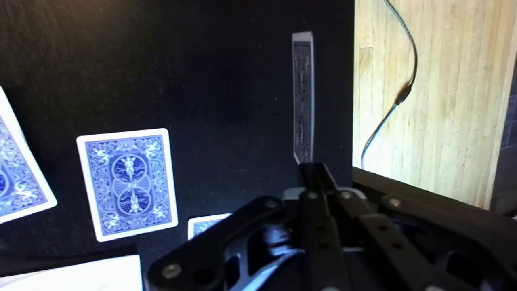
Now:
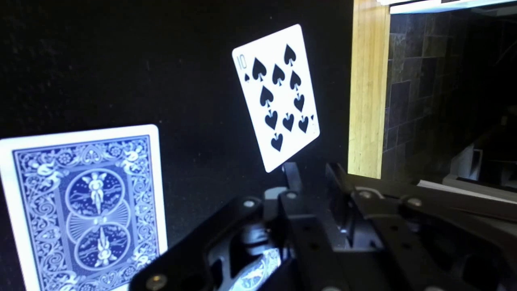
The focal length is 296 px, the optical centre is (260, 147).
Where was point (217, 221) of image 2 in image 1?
on the gripper
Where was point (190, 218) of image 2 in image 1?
[193, 192]
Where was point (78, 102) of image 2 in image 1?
[117, 115]
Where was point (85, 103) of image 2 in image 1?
[121, 116]
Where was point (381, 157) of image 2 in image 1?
[498, 155]
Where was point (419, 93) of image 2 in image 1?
out of view
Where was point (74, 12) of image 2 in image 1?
[114, 64]
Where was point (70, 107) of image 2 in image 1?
[113, 118]
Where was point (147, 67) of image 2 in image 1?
[159, 92]
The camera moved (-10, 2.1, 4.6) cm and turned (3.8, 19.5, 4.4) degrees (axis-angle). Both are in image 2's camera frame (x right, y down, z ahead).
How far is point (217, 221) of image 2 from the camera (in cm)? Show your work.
In image 1: it moves with the camera, so can't triangulate
Depth ≈ 10.8 cm
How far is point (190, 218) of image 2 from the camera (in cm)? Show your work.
In image 1: (193, 192)
Lens distortion: small
Without the rotation = (193, 192) rotated by (-3.8, -19.5, -4.4) degrees = (77, 231)
Shift in x = 77 − 190 = -113 px
Pixels from centre = 77 − 260 = -183 px
Depth = (focal length × move right − pixels from centre × move ahead) ÷ shift = (296 × (-10) − (-183) × 4.6) ÷ (-113) = (-2960 − (-841.8)) ÷ (-113) = -2118.2 ÷ (-113) = 18.7 cm
